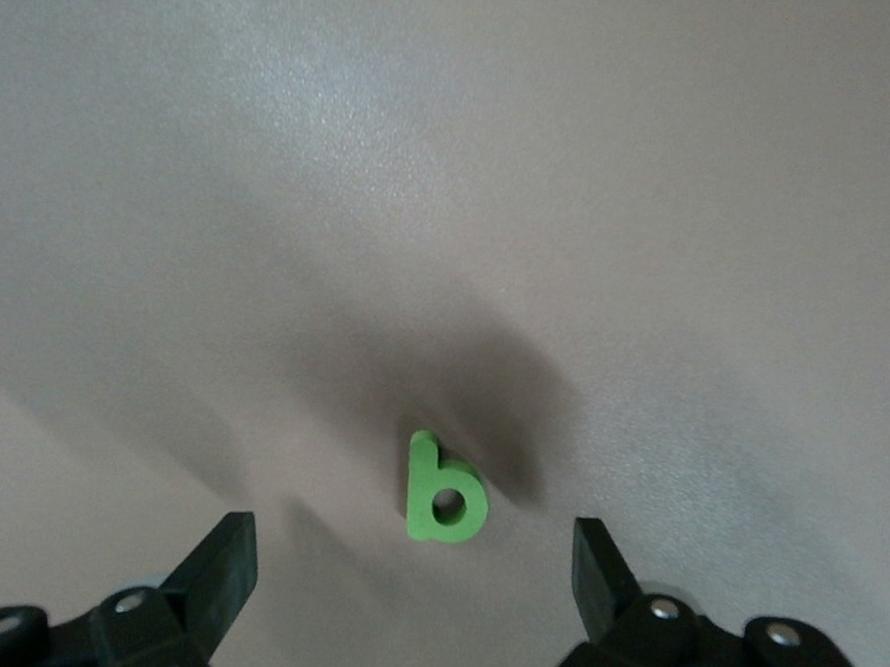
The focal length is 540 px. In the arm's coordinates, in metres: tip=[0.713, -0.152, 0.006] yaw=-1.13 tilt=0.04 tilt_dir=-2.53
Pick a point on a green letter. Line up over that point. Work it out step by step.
Green letter: at (431, 475)
Where the gripper would land: (415, 541)
Offset right in the image ≈ 0.006 m
Offset up in the image ≈ 0.022 m
Image right, in the arm's axes = (cos(yaw), sin(yaw)) = (cos(-1.13), sin(-1.13)) = (0.427, -0.904)
Image up, in the arm's axes = (-sin(yaw), cos(yaw)) = (0.904, 0.427)
Move = offset right * image right + offset up * image up = 0.006 * (0.427, -0.904) + 0.022 * (0.904, 0.427) = (0.022, 0.004) m
Target = tip + move = (0.713, -0.152) + (0.022, 0.004) = (0.735, -0.148) m
Length of the move = sqrt(0.022^2 + 0.004^2) = 0.022 m
Lined up to begin with (within 0.02 m)? 0.022 >= 0.02, so no
